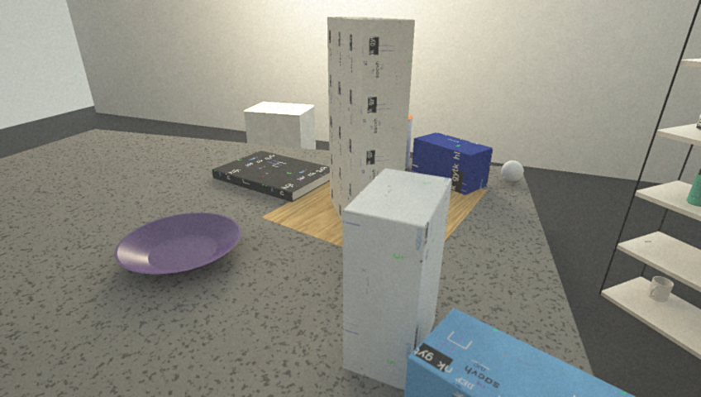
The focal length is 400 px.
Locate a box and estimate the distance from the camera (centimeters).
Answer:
(452, 160), 71.0 centimeters

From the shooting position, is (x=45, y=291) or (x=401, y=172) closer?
(x=401, y=172)

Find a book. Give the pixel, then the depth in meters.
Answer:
(274, 174), 0.743 meters

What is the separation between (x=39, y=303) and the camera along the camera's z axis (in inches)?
17.42

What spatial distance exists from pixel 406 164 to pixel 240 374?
0.550m

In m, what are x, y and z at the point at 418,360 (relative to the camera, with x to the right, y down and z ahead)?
(0.048, 0.114, 0.280)

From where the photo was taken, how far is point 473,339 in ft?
0.978

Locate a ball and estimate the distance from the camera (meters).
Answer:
(512, 170), 0.747 meters

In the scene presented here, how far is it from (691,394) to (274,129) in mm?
2270

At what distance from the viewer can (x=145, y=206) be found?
26.11 inches

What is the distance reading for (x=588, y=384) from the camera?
10.35 inches

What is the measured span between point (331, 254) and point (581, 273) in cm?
182.6

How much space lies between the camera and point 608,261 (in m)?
2.017

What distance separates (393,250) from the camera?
291 mm

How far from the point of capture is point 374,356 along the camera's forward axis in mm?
343

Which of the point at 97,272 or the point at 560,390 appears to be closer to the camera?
the point at 560,390

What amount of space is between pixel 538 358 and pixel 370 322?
126 mm

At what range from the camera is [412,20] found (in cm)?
41.4

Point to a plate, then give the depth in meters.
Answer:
[178,243], 0.551 meters

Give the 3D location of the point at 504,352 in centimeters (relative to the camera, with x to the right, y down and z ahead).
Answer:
(11.1, 11.1, 28.7)

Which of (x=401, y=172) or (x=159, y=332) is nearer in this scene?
(x=401, y=172)
